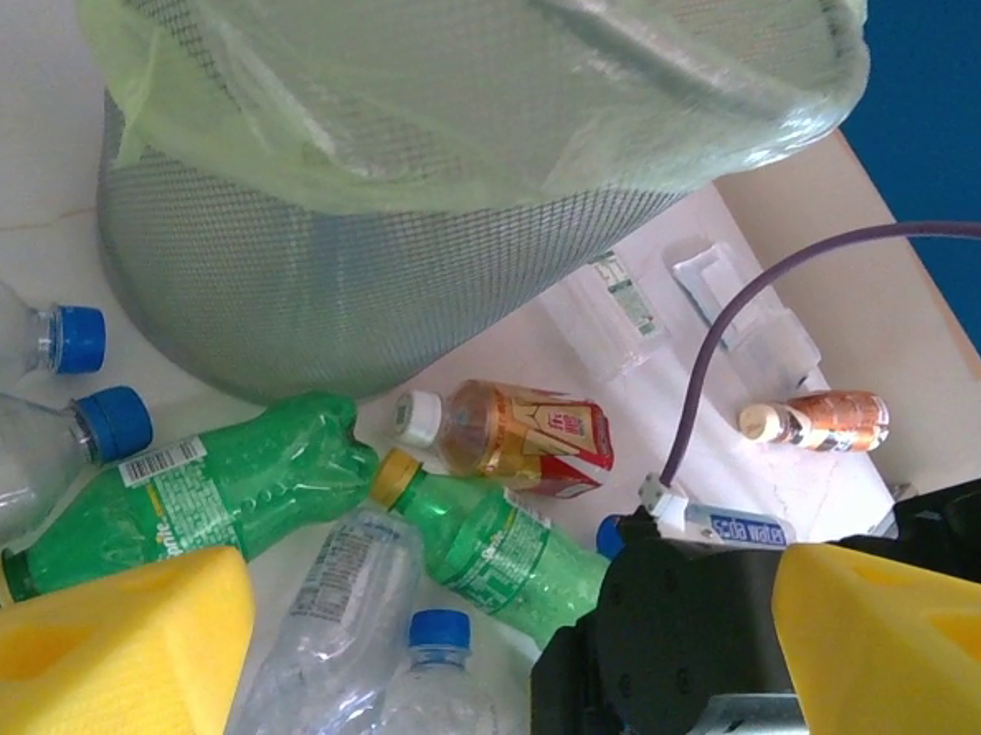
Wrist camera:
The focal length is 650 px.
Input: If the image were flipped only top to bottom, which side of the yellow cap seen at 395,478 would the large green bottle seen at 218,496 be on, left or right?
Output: left
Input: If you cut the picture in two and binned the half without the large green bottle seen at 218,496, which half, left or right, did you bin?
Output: right
